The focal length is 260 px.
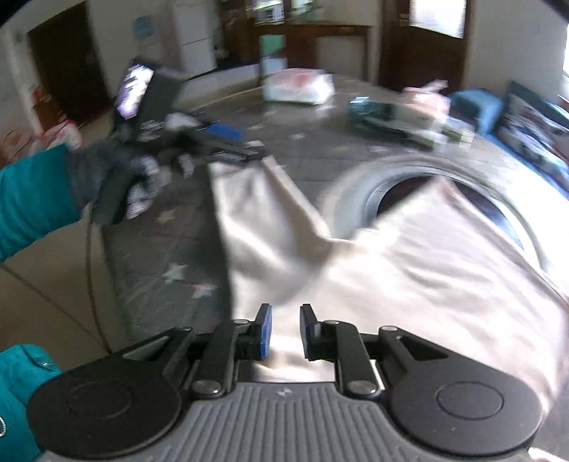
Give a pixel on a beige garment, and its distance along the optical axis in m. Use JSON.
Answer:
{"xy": [427, 267], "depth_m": 0.235}

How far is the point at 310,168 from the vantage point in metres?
0.345

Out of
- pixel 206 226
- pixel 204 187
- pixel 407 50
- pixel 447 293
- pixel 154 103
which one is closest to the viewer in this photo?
pixel 154 103

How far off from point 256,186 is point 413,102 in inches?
13.10

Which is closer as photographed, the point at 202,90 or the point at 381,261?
the point at 381,261

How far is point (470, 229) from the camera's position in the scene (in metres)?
0.262

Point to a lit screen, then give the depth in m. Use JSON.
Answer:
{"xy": [135, 89], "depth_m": 0.179}

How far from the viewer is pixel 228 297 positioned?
22.9 cm

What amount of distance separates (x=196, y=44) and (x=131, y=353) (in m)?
4.536

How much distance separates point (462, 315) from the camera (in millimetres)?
197

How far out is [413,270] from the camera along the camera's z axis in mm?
233

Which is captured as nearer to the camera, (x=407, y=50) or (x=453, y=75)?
(x=453, y=75)

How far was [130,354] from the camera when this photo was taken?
6.6 centimetres

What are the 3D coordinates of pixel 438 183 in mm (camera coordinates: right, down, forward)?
(205, -85, 302)

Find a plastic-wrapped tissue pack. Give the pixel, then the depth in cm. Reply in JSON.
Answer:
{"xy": [299, 85], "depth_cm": 47.3}

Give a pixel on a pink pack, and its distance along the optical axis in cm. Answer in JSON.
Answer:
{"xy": [428, 103], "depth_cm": 37.5}

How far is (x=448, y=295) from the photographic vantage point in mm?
212

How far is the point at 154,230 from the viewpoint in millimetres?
291

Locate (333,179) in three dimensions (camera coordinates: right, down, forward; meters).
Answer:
(0.063, -0.087, 0.328)

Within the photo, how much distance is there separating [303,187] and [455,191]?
20.7 centimetres

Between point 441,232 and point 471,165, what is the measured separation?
204 millimetres
